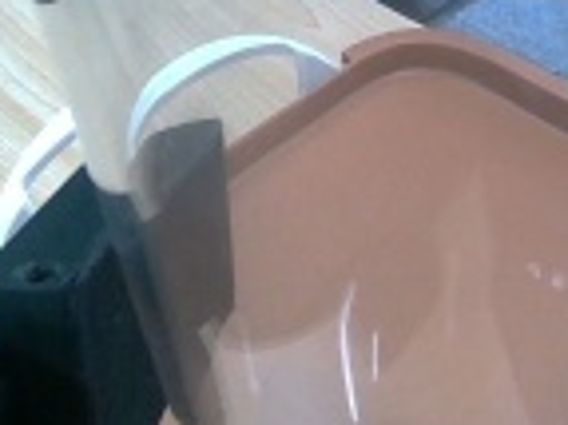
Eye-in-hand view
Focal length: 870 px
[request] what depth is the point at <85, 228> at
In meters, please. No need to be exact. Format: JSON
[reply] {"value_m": 0.08}
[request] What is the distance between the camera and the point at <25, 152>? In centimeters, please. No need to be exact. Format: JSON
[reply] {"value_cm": 39}
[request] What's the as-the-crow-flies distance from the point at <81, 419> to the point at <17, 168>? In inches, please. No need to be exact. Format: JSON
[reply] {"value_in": 12}
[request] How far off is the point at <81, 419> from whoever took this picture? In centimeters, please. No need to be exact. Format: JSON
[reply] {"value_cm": 8}
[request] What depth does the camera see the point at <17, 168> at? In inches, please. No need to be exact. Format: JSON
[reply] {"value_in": 15}
